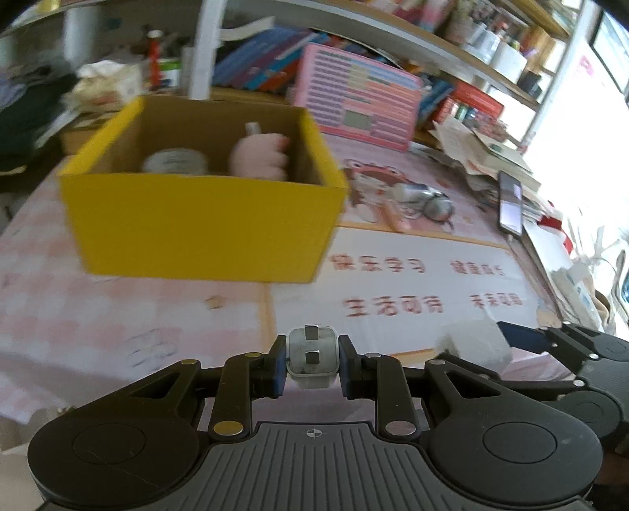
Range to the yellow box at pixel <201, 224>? I'd say 0.222 meters.
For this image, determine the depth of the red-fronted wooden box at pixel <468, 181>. I can't see the red-fronted wooden box here.
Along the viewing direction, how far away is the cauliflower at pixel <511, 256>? The camera can't see the cauliflower from here.
